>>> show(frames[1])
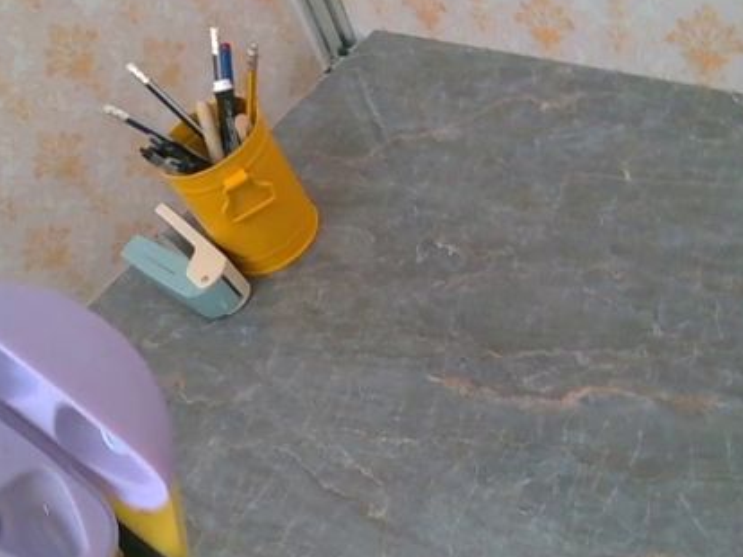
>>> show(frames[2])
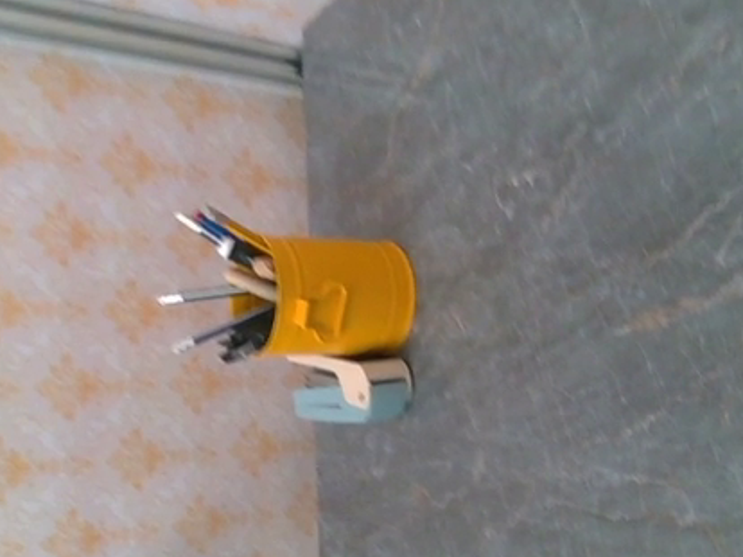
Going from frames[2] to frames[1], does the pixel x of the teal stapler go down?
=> Yes
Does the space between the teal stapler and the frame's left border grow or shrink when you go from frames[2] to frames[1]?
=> Shrink
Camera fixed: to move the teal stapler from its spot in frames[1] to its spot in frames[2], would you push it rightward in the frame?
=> Yes
